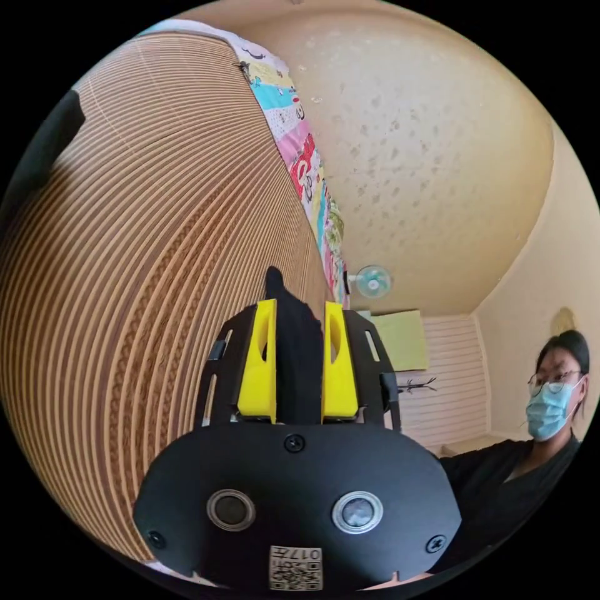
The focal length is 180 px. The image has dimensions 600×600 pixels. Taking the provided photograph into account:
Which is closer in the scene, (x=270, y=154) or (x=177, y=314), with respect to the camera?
(x=177, y=314)

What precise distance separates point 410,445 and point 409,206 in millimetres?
1311

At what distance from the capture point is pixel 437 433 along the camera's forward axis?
1.506 m

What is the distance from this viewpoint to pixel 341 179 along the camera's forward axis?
2.820ft

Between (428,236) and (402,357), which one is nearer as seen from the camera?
(428,236)

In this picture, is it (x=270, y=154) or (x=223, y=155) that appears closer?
(x=223, y=155)

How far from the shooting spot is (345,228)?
118.4 cm

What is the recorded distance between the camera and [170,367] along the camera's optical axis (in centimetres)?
10.5

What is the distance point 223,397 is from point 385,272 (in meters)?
1.401

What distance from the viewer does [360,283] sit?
1.385 metres

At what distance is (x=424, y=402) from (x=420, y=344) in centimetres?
77.7

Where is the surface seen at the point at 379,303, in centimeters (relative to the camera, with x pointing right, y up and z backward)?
(93.9, 2.8, -207.4)

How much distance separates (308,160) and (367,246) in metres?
0.903

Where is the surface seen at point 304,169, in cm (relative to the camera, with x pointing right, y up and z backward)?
(0.1, 47.9, -51.2)

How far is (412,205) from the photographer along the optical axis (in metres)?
0.918

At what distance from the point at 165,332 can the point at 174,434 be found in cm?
8.2

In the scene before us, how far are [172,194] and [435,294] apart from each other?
2.368 metres

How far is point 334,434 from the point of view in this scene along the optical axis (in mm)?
48

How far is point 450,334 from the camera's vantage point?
205.9 centimetres

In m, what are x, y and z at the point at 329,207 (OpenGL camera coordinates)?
(0.149, 0.578, -0.933)

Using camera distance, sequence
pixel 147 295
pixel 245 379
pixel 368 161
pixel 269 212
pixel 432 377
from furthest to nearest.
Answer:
pixel 432 377 → pixel 368 161 → pixel 269 212 → pixel 147 295 → pixel 245 379

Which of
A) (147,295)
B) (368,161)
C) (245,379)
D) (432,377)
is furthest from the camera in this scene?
(432,377)

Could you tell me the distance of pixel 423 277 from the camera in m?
1.546
